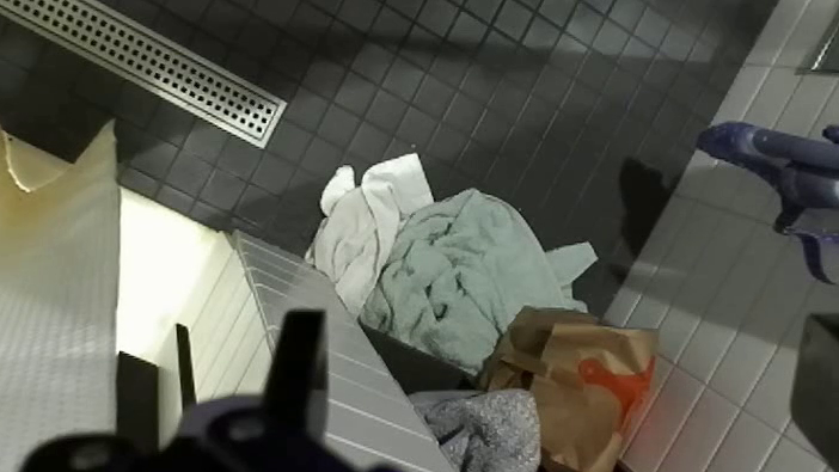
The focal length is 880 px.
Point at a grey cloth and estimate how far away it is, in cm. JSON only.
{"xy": [485, 442], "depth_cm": 90.3}
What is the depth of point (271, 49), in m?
1.207
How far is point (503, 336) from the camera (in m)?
1.277
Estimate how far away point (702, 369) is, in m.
1.199
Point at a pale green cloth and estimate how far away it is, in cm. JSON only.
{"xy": [461, 280], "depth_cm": 127.3}
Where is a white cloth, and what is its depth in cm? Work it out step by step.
Position in the image: (366, 226)
Endpoints: (322, 193), (394, 240)
Size in pixels = √((394 - 322)² + (240 - 193)²) = 86 px
True size ≈ 12.5 cm
Depth = focal length × true size / size in pixels = 880 × 12.5 / 86 = 127.9 cm
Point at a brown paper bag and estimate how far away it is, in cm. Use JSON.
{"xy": [588, 388], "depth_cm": 113.1}
